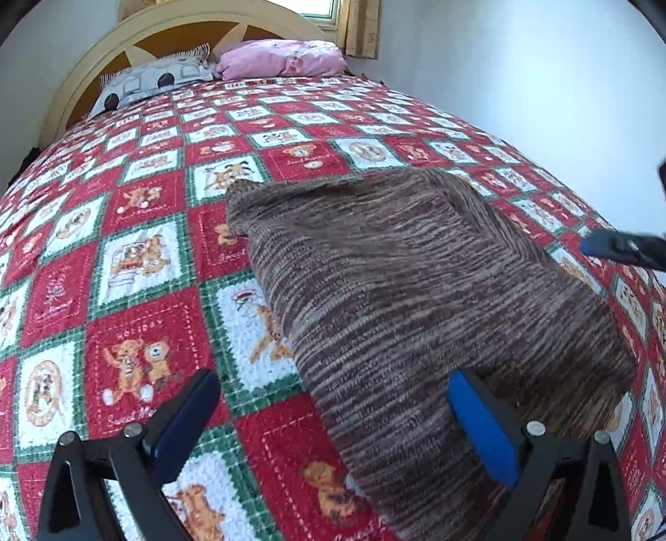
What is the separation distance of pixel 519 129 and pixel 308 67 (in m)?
1.143

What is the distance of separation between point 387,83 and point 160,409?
1998 mm

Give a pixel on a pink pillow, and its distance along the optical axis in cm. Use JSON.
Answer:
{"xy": [282, 59], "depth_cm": 85.8}

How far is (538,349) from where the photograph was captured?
0.110 m

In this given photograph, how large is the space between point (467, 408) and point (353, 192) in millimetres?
160

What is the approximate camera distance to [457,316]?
116mm

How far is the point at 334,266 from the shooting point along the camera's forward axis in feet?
0.402

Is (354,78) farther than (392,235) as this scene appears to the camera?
Yes

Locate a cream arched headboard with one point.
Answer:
[196, 24]

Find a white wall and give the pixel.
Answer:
(543, 74)

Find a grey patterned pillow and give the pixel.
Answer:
(156, 77)

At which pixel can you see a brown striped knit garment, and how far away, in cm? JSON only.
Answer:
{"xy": [409, 299], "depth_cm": 11.6}

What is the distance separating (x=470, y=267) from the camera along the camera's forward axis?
14.7cm

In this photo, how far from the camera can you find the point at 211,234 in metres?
0.195

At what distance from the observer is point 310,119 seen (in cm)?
42.3

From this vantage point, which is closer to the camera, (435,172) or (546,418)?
(546,418)

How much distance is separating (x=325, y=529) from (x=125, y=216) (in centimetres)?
27.3

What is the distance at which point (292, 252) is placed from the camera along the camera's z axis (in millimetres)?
131

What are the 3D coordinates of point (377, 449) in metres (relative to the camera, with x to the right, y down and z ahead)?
(0.016, 0.065, 0.085)

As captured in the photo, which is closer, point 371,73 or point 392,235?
point 392,235

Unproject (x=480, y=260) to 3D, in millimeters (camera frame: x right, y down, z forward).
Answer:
(90, -7, 152)

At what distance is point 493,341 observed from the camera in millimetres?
110
